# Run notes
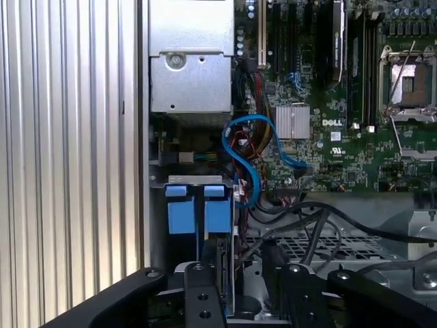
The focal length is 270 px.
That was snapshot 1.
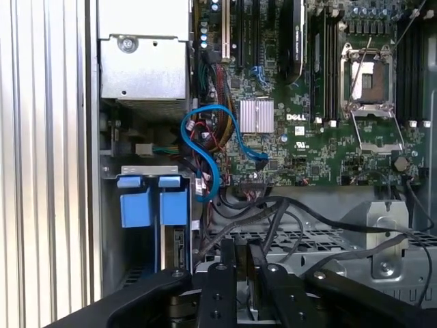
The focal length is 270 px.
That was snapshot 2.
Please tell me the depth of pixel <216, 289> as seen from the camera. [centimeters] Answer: ~9.9cm
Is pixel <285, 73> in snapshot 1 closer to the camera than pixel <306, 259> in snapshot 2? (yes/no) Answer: no
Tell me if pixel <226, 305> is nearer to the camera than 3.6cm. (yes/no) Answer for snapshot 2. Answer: no
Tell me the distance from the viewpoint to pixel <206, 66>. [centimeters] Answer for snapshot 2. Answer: ~31.6cm
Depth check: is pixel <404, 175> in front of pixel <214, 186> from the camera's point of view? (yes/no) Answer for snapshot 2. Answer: no
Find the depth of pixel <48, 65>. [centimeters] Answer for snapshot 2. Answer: ~34.6cm
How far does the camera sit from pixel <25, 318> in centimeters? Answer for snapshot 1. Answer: ~37.5cm
